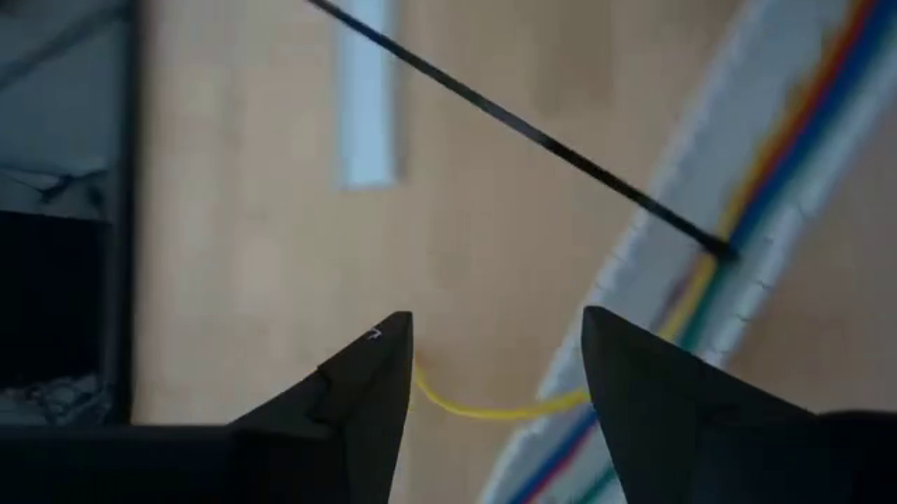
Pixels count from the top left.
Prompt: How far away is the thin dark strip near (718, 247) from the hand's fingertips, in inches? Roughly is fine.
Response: 6

